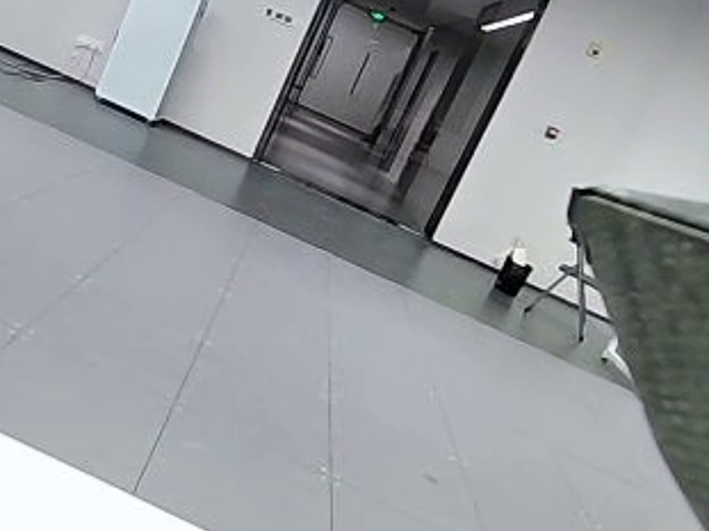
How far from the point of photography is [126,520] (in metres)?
0.453

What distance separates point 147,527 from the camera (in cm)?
45.8

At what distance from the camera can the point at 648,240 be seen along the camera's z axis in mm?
82

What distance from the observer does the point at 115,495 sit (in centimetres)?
47.0

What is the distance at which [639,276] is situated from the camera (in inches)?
3.34
